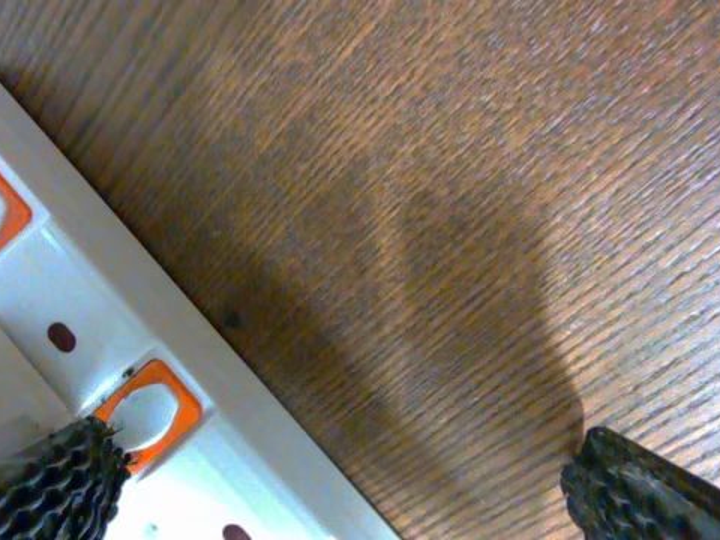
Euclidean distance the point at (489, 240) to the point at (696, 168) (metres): 0.04
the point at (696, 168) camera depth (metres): 0.09
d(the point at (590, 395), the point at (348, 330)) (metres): 0.05
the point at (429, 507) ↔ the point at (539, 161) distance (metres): 0.08
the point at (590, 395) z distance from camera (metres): 0.10
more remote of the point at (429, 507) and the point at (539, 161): point at (429, 507)
